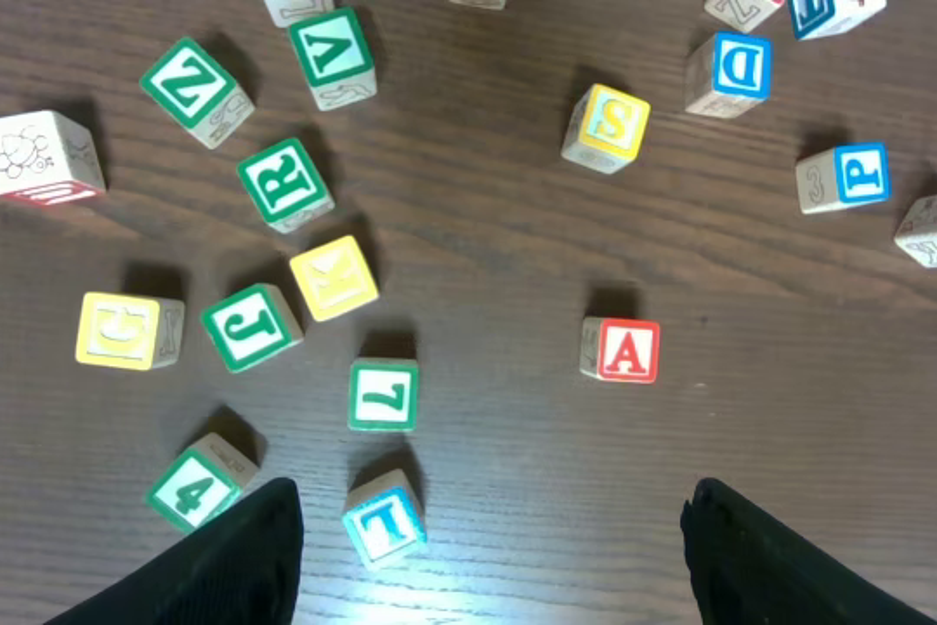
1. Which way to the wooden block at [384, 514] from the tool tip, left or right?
Left
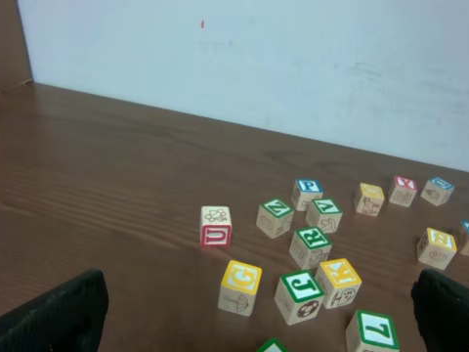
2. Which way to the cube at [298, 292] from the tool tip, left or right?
Right
